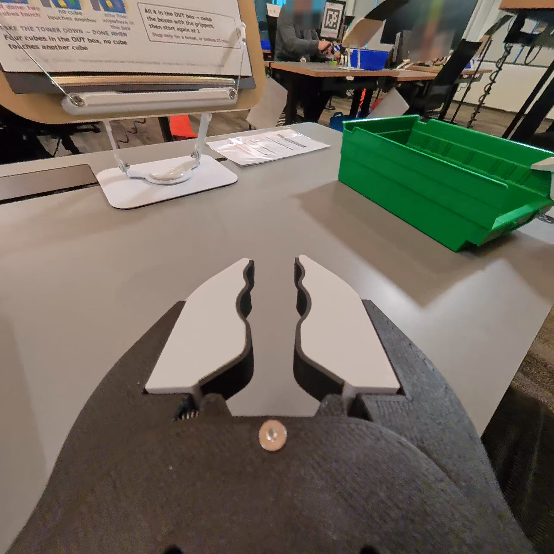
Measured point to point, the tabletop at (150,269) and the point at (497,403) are 365 mm apart.
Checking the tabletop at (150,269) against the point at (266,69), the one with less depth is the tabletop at (150,269).
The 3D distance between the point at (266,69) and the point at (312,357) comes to 3125 mm.
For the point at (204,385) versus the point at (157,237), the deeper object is the point at (157,237).
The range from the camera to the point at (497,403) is 194 mm.
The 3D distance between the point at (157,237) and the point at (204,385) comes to 309 mm.
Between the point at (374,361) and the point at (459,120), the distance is 5701 mm.
